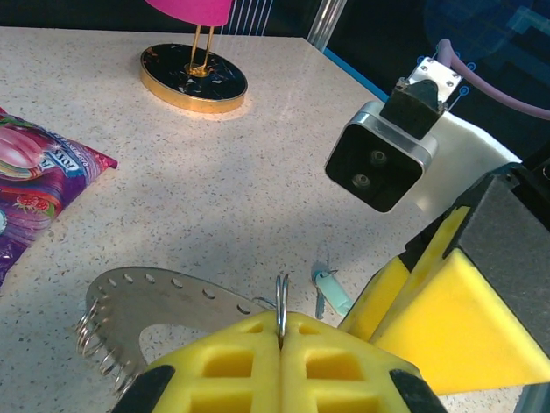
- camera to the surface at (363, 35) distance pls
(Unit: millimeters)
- 778mm
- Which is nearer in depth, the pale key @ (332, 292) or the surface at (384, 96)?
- the pale key @ (332, 292)
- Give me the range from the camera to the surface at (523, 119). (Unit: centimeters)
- 60.4cm
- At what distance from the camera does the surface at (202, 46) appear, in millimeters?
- 602mm
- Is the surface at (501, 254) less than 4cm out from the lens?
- no
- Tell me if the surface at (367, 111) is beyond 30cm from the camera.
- no
